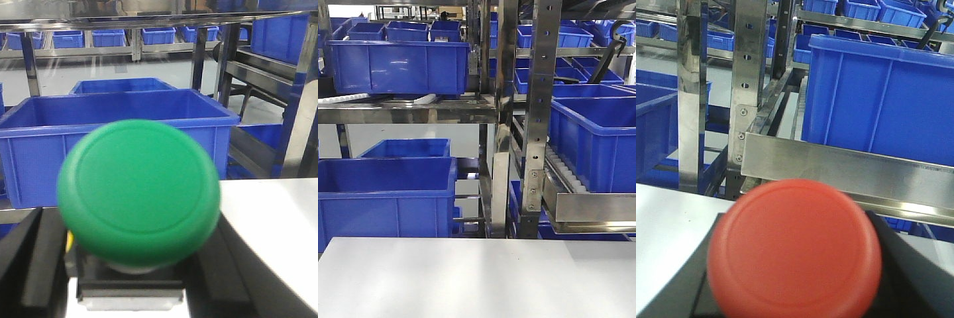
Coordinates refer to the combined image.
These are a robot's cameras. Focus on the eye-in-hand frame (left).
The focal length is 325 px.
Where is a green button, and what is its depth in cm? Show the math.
Position in the image: (139, 192)
Edge pixels: (57, 194), (219, 194)
Size in pixels = 219 − 57 = 162 px
Actual size ≈ 4.0 cm
Depth = focal length × actual size / size in pixels = 325 × 4.0 / 162 = 8.0 cm
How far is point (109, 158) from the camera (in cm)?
8.2
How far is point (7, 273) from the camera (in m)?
0.075
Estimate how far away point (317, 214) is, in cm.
55.7
